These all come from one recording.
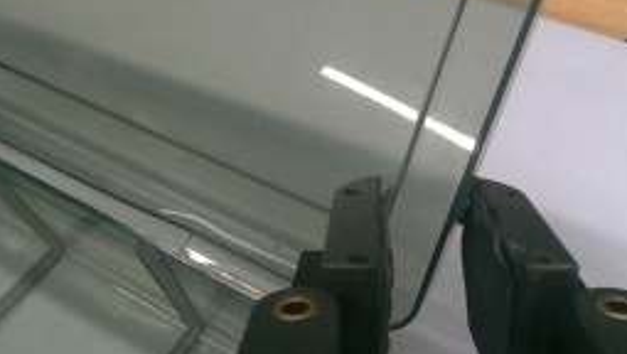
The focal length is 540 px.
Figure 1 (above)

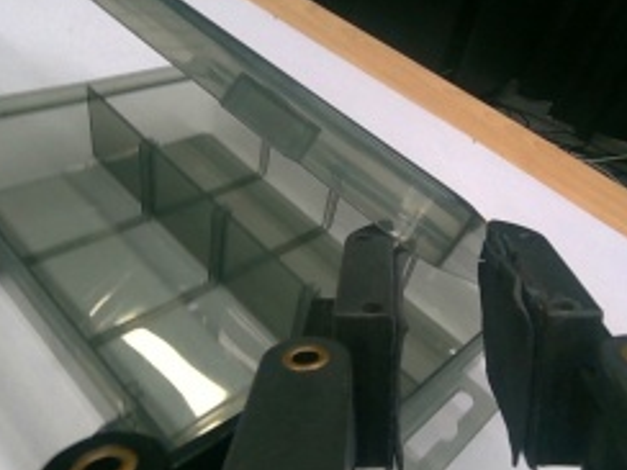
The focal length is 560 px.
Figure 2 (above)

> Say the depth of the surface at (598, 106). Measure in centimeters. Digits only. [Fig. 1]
16.7
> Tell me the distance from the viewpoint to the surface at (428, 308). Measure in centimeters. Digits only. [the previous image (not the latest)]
13.2
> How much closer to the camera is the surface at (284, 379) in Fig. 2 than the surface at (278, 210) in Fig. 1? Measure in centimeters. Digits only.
8.8
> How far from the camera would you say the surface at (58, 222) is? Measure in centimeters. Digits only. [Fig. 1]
16.0
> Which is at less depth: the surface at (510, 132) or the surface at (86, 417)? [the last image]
surface at (86, 417)
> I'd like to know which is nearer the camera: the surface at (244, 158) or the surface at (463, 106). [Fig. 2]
surface at (244, 158)
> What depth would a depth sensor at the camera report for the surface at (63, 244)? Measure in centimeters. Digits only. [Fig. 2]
24.0
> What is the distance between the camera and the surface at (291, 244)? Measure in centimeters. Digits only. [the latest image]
26.1
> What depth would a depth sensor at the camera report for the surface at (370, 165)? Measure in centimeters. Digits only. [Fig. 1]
16.2
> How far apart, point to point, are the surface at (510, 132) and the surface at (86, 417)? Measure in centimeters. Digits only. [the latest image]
36.1
